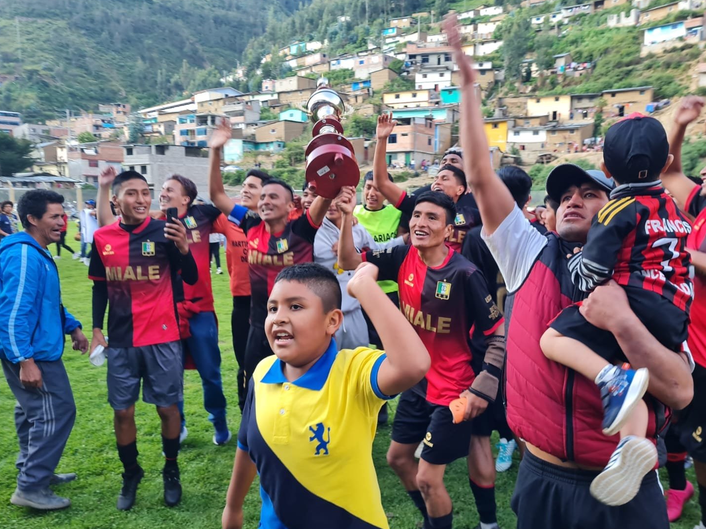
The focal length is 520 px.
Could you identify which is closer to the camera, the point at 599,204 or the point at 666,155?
the point at 666,155

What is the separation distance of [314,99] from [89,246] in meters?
17.1

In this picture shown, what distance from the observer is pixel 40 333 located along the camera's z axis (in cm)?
403

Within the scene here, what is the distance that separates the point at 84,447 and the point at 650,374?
4989 mm

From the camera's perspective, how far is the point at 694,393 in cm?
325

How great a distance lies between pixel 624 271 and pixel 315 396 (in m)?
1.25

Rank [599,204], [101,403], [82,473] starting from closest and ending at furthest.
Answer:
[599,204]
[82,473]
[101,403]

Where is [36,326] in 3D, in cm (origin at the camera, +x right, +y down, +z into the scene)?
(-239, 47, 401)

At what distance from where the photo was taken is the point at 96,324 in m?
4.29

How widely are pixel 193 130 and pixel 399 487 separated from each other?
266 ft

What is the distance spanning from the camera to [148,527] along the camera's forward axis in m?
3.79

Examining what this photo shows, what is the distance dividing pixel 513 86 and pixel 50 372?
80.5 meters

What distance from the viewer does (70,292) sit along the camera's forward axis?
41.7ft

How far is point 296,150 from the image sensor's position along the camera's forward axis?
65.1 meters

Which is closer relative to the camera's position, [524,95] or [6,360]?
[6,360]

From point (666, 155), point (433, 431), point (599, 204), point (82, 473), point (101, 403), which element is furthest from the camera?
point (101, 403)

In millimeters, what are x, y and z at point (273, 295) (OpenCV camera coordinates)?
(-321, 127, 2136)

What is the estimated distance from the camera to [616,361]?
6.35ft

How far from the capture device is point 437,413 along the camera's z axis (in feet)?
10.8

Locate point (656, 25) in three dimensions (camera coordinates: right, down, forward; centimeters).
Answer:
(4097, -3235, 7009)

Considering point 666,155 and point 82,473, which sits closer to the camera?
point 666,155

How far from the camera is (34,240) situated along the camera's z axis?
13.6 ft

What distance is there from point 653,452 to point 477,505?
215 cm
